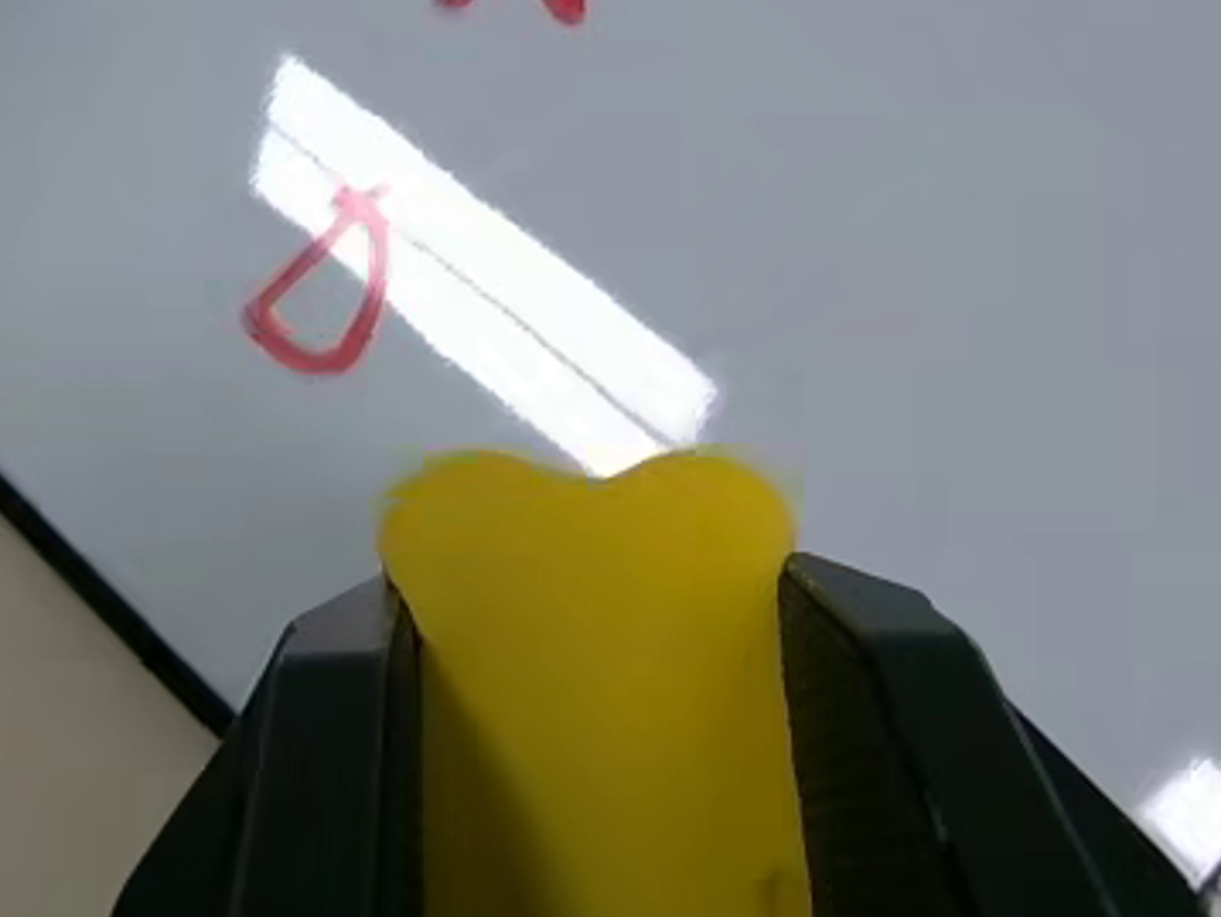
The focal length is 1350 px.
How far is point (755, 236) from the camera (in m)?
0.150
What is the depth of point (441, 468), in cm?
10.5
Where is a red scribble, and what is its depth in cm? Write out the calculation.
Pixel: (352, 206)
Edges: (280, 360), (387, 227)
Apparent size = √((387 - 280)² + (360 - 227)²) = 171 px
Real size ≈ 2.1 cm
Distance from the camera = focal length × real size / apparent size = 1350 × 2.1 / 171 = 16.6 cm
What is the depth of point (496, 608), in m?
0.099
